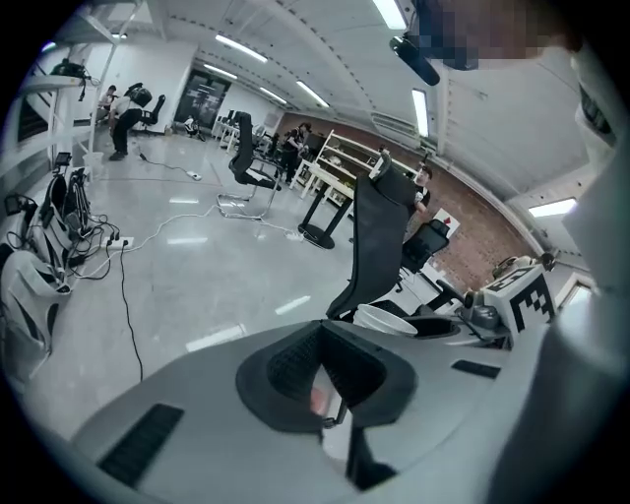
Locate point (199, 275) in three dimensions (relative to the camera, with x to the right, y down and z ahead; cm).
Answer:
(-74.4, 16.6, 77.4)

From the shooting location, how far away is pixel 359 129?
3.861 meters

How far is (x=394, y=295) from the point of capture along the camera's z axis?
6.020 ft

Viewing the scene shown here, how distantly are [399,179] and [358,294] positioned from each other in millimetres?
524

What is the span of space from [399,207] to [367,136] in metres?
4.556

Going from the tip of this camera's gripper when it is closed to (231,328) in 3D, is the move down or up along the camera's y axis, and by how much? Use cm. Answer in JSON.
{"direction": "down", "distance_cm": 36.6}

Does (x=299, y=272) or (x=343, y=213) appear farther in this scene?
(x=343, y=213)

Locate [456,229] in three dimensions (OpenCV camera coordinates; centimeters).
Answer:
(336.7, -45.9, 286.2)

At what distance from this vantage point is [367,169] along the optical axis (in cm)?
367.7

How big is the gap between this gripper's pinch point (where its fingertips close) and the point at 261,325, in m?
0.829

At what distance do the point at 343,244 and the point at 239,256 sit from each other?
5.183 feet

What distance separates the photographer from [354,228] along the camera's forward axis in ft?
1.652

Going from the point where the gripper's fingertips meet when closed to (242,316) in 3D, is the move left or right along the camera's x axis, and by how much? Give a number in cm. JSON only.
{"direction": "left", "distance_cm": 43.8}

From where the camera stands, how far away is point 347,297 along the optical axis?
51.5 cm

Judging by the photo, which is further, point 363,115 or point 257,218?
point 363,115

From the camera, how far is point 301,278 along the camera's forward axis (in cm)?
124.9

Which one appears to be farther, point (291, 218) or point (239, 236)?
point (291, 218)

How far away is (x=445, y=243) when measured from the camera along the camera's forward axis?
171.5 centimetres

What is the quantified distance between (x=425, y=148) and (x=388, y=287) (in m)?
3.963

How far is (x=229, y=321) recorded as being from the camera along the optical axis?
685 millimetres

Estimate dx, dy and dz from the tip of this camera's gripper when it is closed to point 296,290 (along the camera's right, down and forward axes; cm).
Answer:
(-17.7, 27.3, 100.2)

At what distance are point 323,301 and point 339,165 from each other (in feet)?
13.722

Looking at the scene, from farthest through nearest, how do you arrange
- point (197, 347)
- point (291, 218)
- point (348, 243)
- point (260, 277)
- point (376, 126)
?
point (376, 126)
point (348, 243)
point (291, 218)
point (260, 277)
point (197, 347)

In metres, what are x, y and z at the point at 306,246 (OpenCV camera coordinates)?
(-0.139, -0.023, 1.696)

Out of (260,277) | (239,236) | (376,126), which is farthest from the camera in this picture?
(376,126)

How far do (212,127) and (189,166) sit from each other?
520.9 cm

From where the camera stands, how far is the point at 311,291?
117.8 cm
